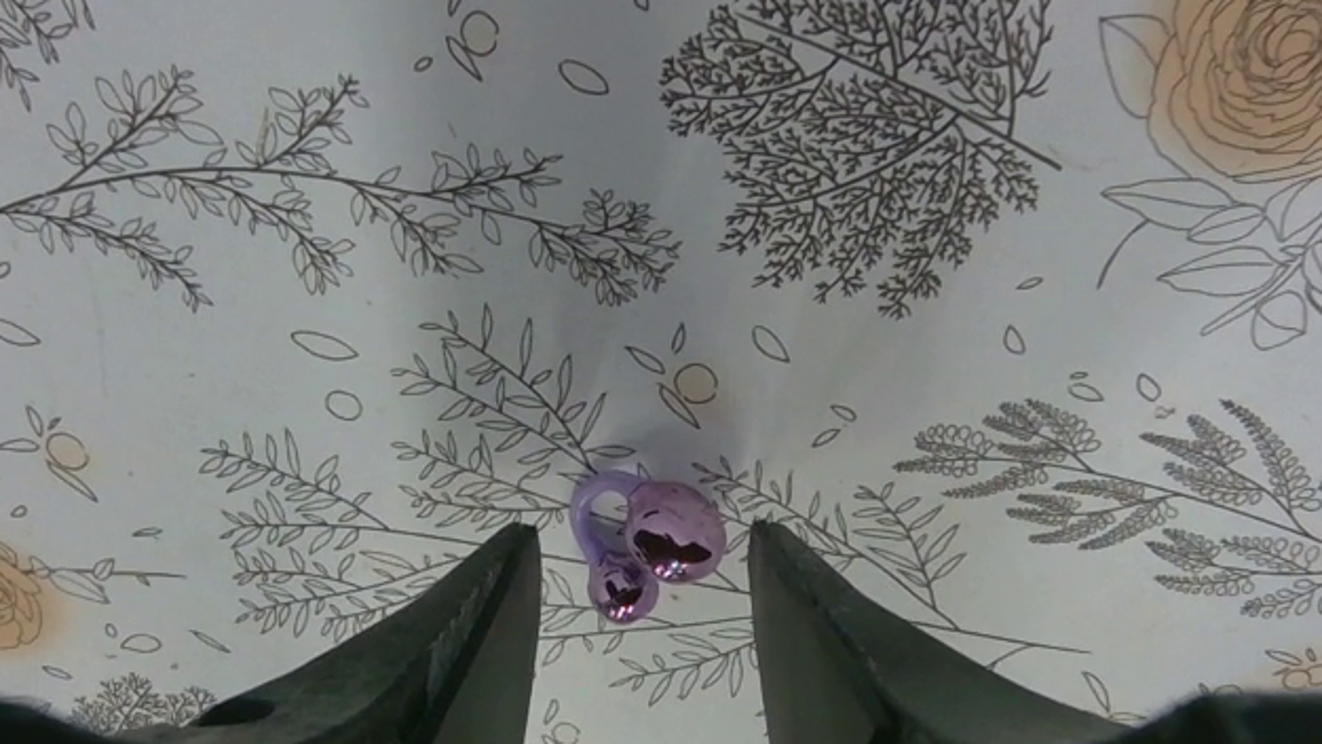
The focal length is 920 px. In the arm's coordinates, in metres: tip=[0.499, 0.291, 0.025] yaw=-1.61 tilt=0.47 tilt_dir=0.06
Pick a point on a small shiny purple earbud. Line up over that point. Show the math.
Small shiny purple earbud: at (674, 531)
Where the gripper would land: (646, 519)
Offset right in the image ≈ 0.005 m
Offset up in the image ≈ -0.002 m
Image right, in the arm's axes = (cos(yaw), sin(yaw)) = (cos(-1.61), sin(-1.61)) = (-0.039, -0.999)
Image up, in the arm's axes = (-sin(yaw), cos(yaw)) = (0.999, -0.039)
Move = offset right · image right + offset up · image up = 0.005 · (-0.039, -0.999) + (-0.002) · (0.999, -0.039) = (-0.002, -0.005) m
New position = tip + move = (0.499, 0.291) + (-0.002, -0.005) = (0.497, 0.286) m
Length of the move = √((-0.002)² + (-0.005)²) = 0.005 m
Lined up to begin with (within 0.02 m)? 0.005 < 0.02, so yes
